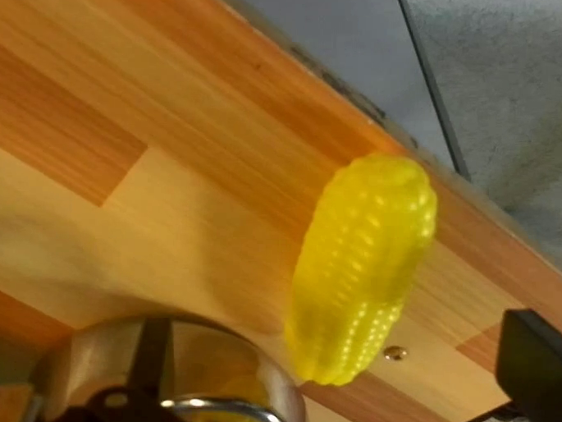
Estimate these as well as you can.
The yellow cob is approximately 32 millimetres in width.
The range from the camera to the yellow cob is 148 millimetres.
